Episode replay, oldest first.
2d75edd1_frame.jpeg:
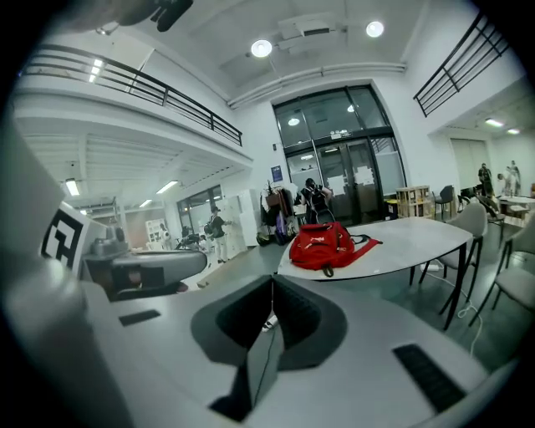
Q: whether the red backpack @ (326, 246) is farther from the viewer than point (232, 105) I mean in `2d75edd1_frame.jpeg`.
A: No.
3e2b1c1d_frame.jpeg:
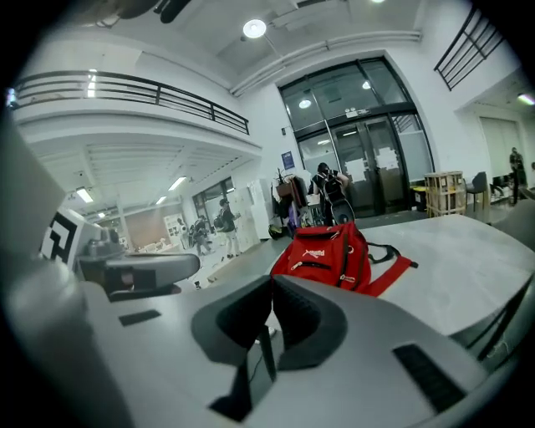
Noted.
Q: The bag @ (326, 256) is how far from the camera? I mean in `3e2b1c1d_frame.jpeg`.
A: Looks like 1.4ft.
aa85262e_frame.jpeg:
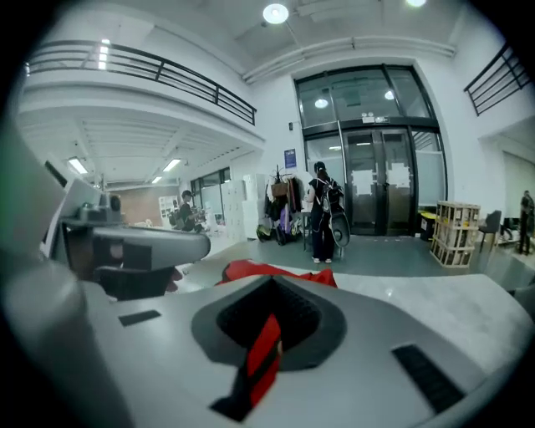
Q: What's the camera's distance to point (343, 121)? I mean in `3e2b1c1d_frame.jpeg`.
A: 8.4ft, roughly.
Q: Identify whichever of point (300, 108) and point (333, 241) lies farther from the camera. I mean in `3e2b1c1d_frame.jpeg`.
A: Point (300, 108), I'd say.
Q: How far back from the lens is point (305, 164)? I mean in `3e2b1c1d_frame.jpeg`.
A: Roughly 11.0ft.
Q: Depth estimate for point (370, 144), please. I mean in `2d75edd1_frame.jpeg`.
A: Approximately 9.4ft.
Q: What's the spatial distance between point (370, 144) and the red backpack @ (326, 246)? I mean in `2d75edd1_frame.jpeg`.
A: It's about 13.3ft.
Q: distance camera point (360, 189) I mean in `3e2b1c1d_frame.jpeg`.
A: 9.2ft, roughly.
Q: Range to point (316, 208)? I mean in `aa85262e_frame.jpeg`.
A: Roughly 5.5ft.
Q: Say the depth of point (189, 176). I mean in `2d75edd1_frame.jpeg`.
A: 11.9ft.
